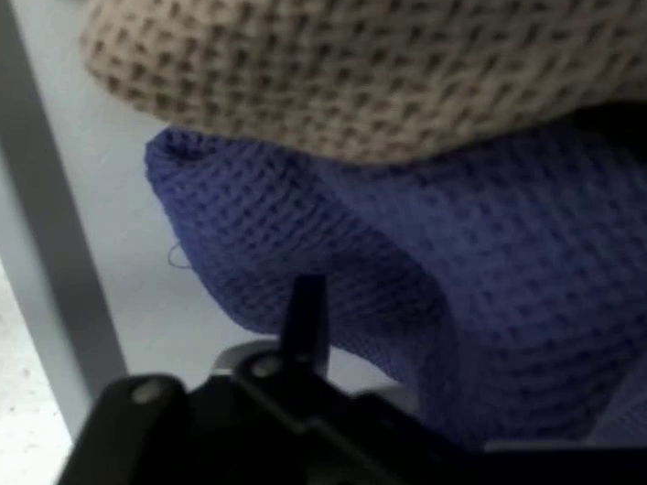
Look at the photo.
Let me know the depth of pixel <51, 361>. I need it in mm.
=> The z-distance from the camera to pixel <51, 361> is 231mm.
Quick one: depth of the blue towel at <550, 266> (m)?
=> The distance between the lens and the blue towel at <550, 266> is 0.110m.
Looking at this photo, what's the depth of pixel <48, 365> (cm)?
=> The range from the camera to pixel <48, 365> is 23.1cm.
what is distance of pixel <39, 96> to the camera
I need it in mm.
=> Along the camera's viewing axis, pixel <39, 96> is 198mm out.
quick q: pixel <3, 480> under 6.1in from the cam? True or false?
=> False.
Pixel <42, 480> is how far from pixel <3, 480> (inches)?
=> The segment joining pixel <3, 480> and pixel <42, 480> has a length of 0.6in.
